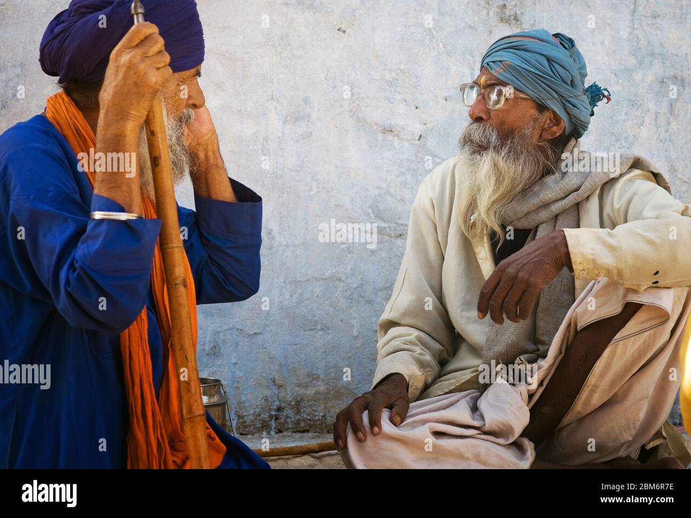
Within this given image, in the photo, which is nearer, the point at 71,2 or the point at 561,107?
the point at 71,2

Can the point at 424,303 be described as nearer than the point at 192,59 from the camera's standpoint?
No

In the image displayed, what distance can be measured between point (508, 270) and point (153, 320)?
132 centimetres

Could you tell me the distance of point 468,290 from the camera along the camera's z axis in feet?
12.3

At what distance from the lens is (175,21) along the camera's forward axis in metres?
2.76

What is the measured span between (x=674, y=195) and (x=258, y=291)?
2641 mm

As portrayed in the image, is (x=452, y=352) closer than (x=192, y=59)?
No

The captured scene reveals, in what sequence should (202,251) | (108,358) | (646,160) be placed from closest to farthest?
(108,358) → (202,251) → (646,160)

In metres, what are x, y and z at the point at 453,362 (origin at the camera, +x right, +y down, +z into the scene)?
(0.48, 0.47, 3.72)

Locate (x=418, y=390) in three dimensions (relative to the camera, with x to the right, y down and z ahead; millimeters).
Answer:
(306, 556, 3513)

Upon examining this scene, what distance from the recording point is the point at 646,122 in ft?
17.0

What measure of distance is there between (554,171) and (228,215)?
1647mm

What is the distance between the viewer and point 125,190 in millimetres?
2308

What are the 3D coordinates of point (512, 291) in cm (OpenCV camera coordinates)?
(63, 12, 313)

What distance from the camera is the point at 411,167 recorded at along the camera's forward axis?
5026 millimetres

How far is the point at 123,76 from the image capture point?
7.68 ft

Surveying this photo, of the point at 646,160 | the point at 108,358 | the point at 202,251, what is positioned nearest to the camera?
the point at 108,358

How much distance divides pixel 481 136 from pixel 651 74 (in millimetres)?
1873

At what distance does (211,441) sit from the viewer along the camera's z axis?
9.19 ft

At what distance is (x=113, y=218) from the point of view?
2261 millimetres

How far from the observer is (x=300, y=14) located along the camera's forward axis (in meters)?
4.87

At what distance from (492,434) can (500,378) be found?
0.26 m

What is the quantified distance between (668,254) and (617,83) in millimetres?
2229
